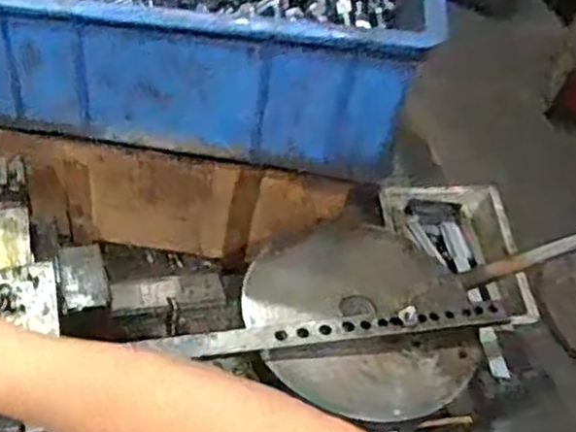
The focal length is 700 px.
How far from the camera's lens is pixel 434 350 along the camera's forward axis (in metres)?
0.597

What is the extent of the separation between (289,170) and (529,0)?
6.511 ft

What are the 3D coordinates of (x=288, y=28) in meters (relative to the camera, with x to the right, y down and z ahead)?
(-0.004, -0.139, 0.549)

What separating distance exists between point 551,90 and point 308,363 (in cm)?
184.2

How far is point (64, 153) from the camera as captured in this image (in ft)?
2.206

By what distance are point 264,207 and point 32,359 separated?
0.401 metres

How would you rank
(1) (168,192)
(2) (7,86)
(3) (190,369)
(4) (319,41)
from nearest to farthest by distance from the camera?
(3) (190,369)
(4) (319,41)
(2) (7,86)
(1) (168,192)

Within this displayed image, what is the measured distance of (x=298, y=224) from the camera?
726 mm

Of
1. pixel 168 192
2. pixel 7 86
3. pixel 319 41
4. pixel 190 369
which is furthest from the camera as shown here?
pixel 168 192

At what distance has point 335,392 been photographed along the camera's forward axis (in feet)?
1.829

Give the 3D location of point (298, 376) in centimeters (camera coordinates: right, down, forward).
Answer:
(0.5, 12.4, 55.4)

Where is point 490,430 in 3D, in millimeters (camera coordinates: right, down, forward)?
(183, 205, 723)

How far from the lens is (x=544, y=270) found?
1.830 m

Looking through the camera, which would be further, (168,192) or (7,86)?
(168,192)

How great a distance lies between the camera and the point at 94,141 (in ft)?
2.150

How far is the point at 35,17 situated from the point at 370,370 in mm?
388

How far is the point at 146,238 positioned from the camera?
76.1cm

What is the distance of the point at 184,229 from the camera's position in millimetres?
750

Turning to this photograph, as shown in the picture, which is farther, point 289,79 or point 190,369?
point 289,79

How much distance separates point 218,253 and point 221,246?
1.4 centimetres

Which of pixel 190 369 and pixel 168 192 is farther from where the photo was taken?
pixel 168 192

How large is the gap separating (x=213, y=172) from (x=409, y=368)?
0.249 metres

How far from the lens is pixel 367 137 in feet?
2.085
